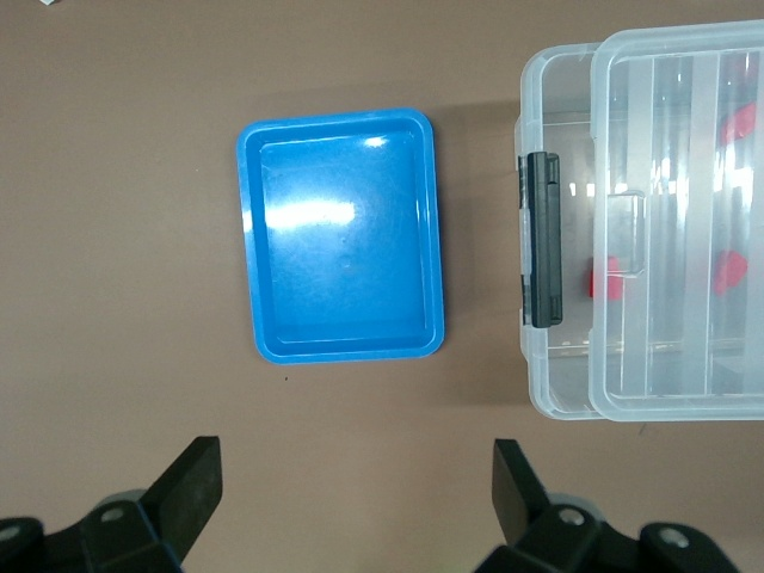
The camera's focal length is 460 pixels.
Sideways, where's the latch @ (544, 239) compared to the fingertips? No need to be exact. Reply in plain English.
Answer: The side offset from the fingertips to the latch @ (544, 239) works out to 0.17 m to the right.
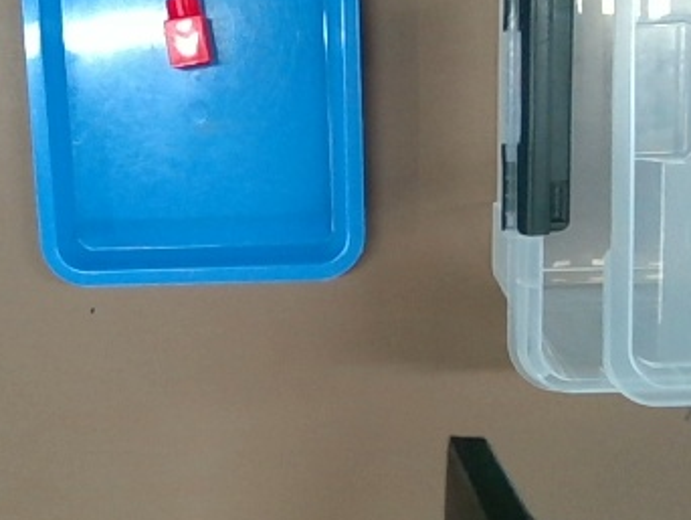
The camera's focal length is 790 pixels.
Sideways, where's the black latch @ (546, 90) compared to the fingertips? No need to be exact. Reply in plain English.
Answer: The side offset from the fingertips to the black latch @ (546, 90) works out to 0.18 m to the right.
